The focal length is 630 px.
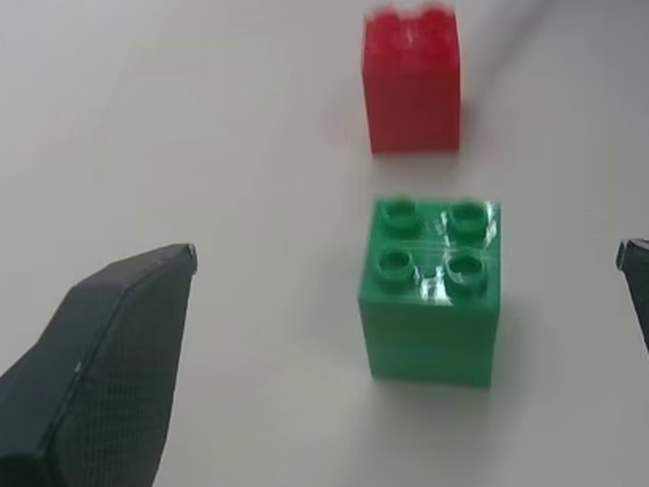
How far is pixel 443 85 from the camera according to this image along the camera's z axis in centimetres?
20.3

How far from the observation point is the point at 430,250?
0.499ft

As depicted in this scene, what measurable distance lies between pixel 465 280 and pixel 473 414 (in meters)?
0.04

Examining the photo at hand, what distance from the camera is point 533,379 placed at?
161mm

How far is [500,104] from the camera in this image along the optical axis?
0.765 ft

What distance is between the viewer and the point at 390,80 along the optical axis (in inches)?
8.00

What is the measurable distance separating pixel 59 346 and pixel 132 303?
0.01m

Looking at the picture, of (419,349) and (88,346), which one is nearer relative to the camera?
(88,346)

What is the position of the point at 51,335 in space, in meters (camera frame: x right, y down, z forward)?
(-0.030, 0.010, 0.069)

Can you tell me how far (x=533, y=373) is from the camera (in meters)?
0.16

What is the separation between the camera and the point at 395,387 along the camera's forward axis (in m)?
0.17

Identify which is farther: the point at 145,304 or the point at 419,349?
the point at 419,349

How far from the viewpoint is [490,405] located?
160 millimetres

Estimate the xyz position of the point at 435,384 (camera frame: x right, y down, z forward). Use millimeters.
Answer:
(29, 37, 167)

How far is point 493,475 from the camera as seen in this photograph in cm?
14.8

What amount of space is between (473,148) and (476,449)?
10.9 cm

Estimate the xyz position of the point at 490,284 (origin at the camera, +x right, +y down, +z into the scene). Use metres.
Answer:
(0.038, 0.009, 0.144)
